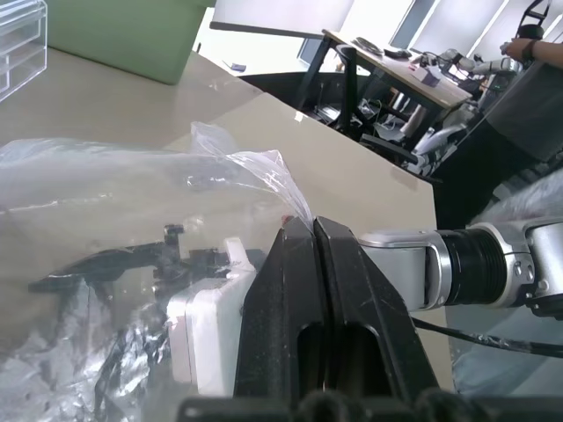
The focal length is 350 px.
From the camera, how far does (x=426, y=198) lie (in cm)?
64.5

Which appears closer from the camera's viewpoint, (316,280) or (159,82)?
(316,280)

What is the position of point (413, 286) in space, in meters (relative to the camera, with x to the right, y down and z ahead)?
(0.080, 0.045, 0.211)

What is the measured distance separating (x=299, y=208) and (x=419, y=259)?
0.14 metres

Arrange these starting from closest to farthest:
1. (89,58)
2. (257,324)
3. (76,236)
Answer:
1. (257,324)
2. (76,236)
3. (89,58)

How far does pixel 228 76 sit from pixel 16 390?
618 mm

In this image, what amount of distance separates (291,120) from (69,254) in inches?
20.37

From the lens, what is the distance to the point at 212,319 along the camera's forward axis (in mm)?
81

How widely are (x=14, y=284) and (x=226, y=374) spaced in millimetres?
145

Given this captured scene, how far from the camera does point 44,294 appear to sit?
16.5 cm

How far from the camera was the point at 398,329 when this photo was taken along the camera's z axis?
0.06 m

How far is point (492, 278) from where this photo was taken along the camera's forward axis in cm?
23.8

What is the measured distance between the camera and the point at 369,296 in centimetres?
6.4

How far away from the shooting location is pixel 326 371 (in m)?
0.06

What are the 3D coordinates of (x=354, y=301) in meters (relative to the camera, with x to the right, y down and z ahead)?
(0.013, 0.016, 0.063)

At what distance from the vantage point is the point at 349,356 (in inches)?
2.43

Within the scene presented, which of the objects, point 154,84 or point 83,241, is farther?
point 154,84

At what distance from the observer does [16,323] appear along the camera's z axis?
15.7 cm

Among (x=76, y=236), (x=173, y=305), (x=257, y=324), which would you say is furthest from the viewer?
(x=76, y=236)

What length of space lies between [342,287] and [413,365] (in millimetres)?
17

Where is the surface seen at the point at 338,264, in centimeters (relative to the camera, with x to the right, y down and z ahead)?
(1.1, 1.0, 7.0)

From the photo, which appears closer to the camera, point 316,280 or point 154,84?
point 316,280

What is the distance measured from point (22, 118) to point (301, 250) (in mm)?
353
